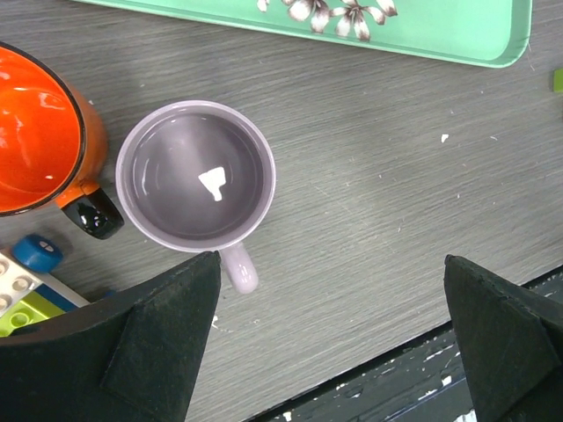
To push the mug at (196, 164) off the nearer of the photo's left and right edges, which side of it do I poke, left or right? right
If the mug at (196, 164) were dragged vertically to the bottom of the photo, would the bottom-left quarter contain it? yes
